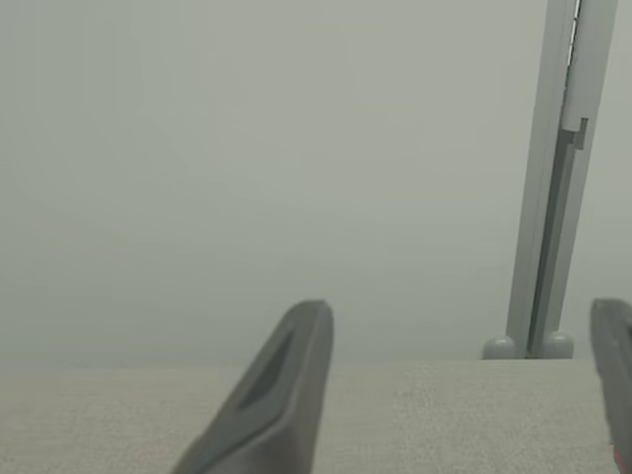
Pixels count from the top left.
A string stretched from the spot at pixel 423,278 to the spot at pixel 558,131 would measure 22 cm.
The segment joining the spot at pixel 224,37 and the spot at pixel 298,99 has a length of 9 cm.
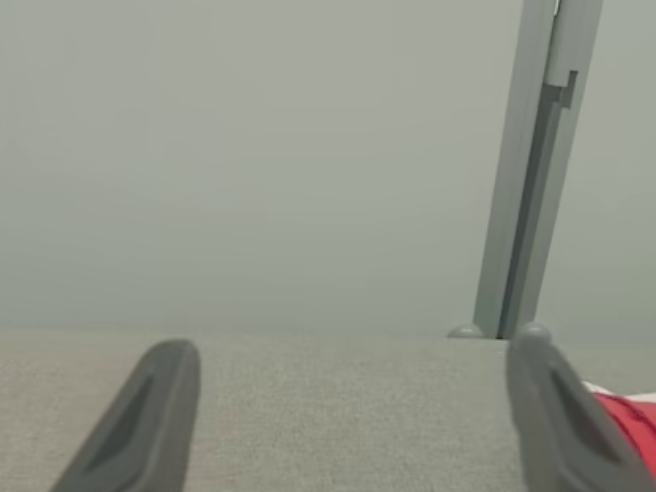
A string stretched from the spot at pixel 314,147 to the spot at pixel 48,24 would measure 25 cm.
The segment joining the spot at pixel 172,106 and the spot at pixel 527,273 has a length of 39 cm.
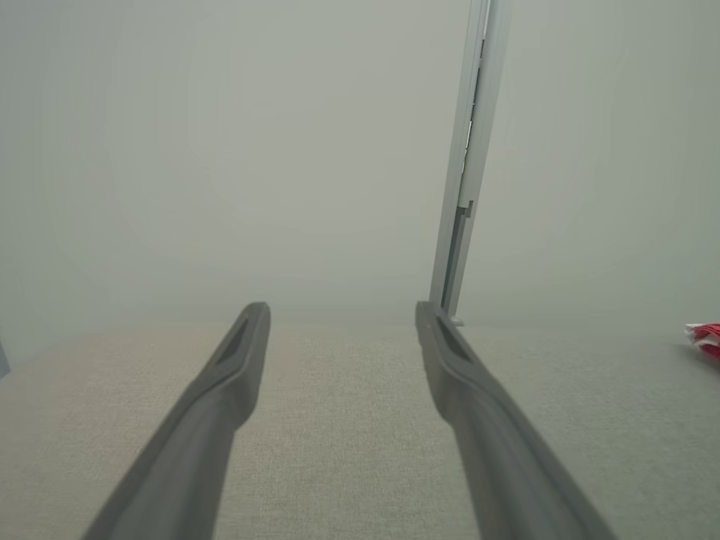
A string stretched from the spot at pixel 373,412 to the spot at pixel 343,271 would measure 47 cm.
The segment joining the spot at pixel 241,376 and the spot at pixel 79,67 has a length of 77 cm.
